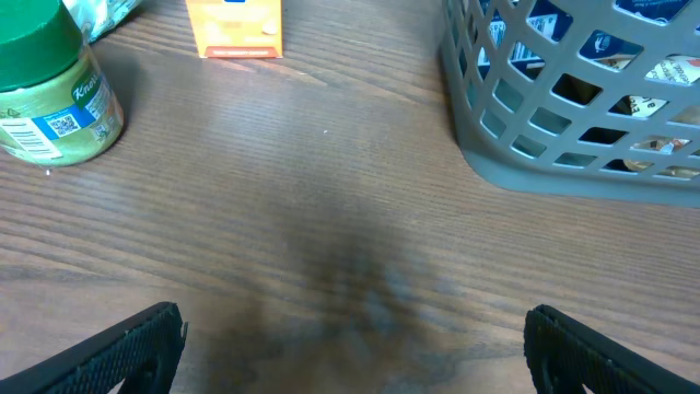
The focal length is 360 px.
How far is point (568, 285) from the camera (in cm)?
22.3
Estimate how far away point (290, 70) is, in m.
0.29
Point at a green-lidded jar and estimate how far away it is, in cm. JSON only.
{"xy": [61, 116], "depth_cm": 19.1}
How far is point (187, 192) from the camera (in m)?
0.22
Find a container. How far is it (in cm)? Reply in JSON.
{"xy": [550, 138], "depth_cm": 21.6}
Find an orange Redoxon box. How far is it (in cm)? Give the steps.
Pixel: (236, 25)
Edge pixels: (193, 29), (281, 29)
Size in pixels = 281 - 193 = 88 px
Actual size: about 6.6 cm
Distance = focal length * actual size / size in pixels = 360 * 6.6 / 88 = 27.0 cm
